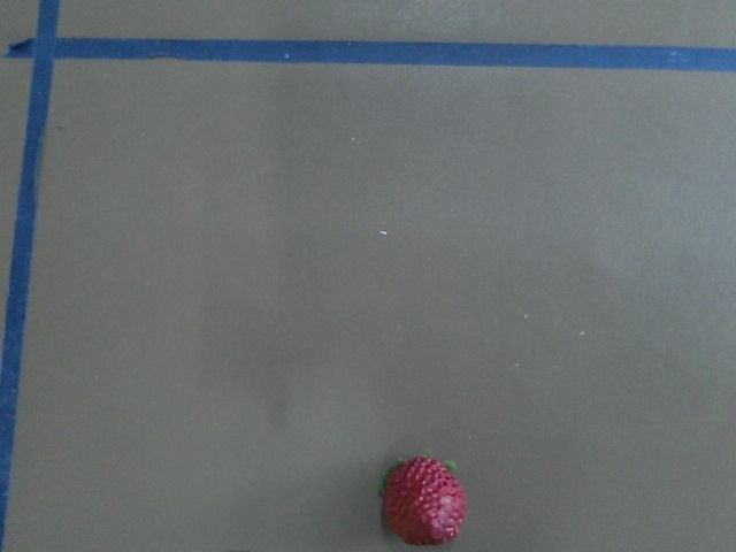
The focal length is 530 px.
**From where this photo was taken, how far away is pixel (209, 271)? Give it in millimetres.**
230 mm.

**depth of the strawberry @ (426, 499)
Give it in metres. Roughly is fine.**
0.19 m.

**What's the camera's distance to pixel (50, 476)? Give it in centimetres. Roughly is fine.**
23 cm.

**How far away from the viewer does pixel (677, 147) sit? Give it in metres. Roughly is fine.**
0.22 m.

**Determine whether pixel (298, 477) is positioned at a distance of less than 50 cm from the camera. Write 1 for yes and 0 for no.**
1

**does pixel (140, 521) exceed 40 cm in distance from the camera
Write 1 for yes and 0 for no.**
0

